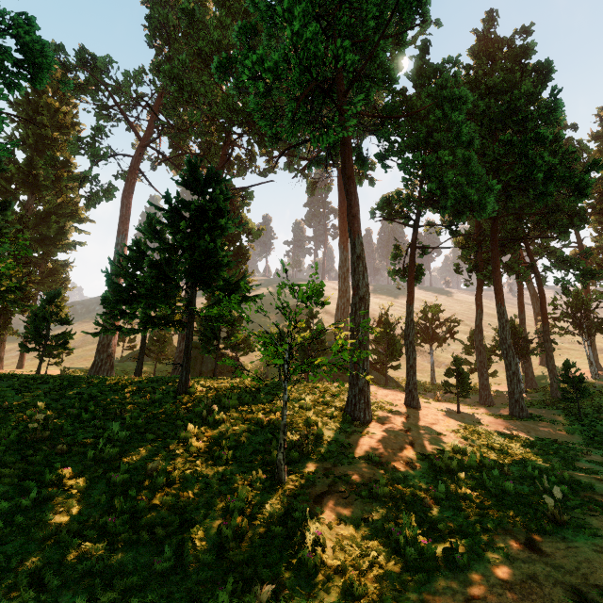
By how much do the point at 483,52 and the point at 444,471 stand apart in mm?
31843

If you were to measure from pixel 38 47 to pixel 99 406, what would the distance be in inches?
628

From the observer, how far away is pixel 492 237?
909 inches

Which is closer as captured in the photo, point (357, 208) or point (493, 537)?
point (493, 537)

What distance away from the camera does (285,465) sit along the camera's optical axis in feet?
25.7

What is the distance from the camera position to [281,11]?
516 inches

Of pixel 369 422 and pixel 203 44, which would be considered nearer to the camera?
pixel 369 422

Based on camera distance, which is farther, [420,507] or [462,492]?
[462,492]

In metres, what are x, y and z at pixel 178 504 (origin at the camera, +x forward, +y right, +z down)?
(6.42, -2.62, 4.32)

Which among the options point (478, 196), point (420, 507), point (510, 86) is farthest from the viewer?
point (510, 86)

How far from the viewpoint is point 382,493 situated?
737 centimetres

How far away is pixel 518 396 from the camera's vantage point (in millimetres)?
19688

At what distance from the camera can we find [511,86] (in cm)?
2081

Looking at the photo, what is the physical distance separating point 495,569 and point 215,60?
79.1ft

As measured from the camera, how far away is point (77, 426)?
932 centimetres

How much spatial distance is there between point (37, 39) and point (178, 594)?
67.2 ft

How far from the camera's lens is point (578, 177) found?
21312mm

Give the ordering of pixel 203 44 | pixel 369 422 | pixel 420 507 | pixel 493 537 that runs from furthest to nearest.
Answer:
pixel 203 44 → pixel 369 422 → pixel 420 507 → pixel 493 537

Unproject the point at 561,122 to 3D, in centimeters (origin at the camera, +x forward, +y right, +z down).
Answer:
(2167, 1866, -1290)

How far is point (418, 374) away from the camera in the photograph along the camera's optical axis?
38.7m

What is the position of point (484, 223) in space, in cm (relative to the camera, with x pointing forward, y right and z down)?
(2769, 1683, -714)

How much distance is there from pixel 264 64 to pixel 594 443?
23.8 metres

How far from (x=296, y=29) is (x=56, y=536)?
16.2 meters
